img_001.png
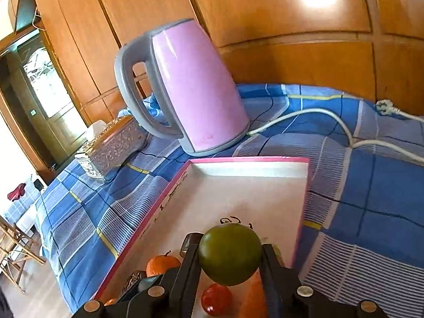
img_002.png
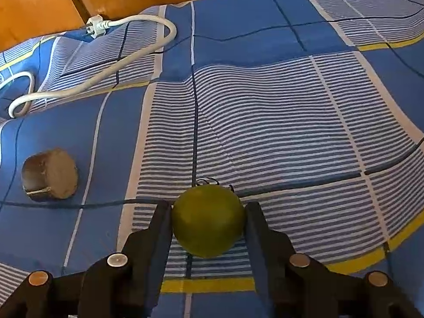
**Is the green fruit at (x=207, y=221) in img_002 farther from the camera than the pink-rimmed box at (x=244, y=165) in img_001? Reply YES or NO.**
NO

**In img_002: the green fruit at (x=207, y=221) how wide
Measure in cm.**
3.3 cm

